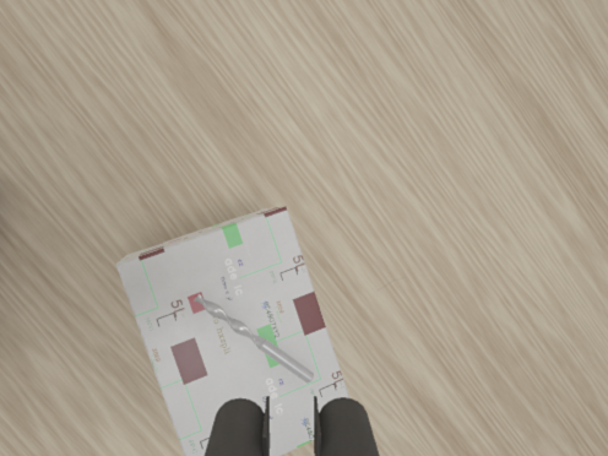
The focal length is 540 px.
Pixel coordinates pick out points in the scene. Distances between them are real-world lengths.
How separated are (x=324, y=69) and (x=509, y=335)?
0.224 metres

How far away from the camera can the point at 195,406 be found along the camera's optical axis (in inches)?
10.02

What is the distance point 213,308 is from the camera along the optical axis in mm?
252

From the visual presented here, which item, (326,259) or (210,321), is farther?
(326,259)

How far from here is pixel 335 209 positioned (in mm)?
349

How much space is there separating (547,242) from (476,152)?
0.085 m

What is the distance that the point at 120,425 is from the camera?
0.317 metres

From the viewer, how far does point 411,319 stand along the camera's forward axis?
363mm

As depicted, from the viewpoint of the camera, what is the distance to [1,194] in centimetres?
29.9

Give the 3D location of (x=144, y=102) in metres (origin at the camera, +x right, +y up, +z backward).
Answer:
(-0.095, 0.075, -0.318)

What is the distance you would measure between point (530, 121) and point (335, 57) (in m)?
0.150

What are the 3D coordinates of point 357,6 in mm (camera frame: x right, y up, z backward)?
(35, 146, -351)

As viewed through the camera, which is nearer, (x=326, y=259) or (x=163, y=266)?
(x=163, y=266)

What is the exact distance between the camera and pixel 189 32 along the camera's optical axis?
32.4cm

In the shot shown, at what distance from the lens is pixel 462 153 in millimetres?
372

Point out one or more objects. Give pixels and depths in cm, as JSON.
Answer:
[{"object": "box", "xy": [209, 347], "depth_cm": 25.6}]

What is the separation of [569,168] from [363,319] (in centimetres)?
19.0
